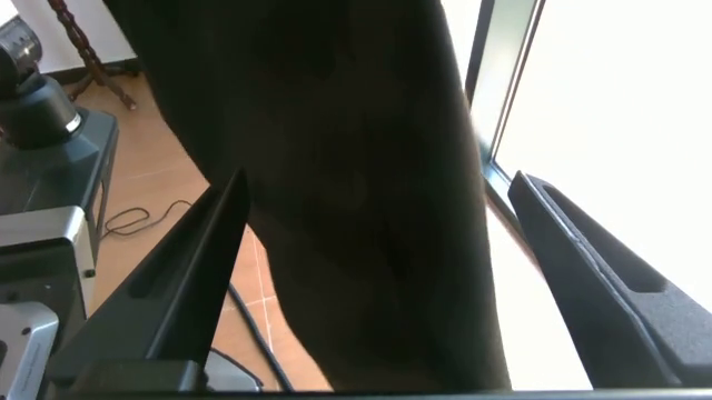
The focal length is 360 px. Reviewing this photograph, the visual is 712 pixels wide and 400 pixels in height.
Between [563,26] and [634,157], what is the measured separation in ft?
1.447

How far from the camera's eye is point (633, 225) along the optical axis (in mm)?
1050

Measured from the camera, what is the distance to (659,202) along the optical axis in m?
0.967

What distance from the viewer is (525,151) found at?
4.543 ft

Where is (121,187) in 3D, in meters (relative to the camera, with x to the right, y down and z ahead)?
(-1.102, -0.070, 1.687)

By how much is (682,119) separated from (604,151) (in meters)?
0.234

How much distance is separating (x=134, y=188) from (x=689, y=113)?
2019 millimetres

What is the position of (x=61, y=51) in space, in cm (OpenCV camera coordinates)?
(-184.2, -94.8, 222.6)

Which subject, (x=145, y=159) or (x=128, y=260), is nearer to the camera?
(x=128, y=260)

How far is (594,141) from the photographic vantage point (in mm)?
1103

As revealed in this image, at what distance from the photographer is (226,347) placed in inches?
44.68

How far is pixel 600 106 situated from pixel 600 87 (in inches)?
2.16

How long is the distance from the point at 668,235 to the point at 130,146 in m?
2.302

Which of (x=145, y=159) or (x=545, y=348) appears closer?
(x=545, y=348)

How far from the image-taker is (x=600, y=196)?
1.135 metres

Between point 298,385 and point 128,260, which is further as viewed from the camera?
point 128,260

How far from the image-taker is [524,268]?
119.6cm

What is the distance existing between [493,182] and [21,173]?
53.79 inches

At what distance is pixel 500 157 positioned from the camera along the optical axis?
1522 millimetres

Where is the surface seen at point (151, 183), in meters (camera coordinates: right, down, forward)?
(-0.968, -0.086, 1.705)

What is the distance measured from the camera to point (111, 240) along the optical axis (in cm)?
146.0

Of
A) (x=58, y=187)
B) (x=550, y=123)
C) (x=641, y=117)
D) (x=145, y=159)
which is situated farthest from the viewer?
(x=145, y=159)

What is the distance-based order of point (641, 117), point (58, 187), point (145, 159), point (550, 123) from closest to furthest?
1. point (58, 187)
2. point (641, 117)
3. point (550, 123)
4. point (145, 159)
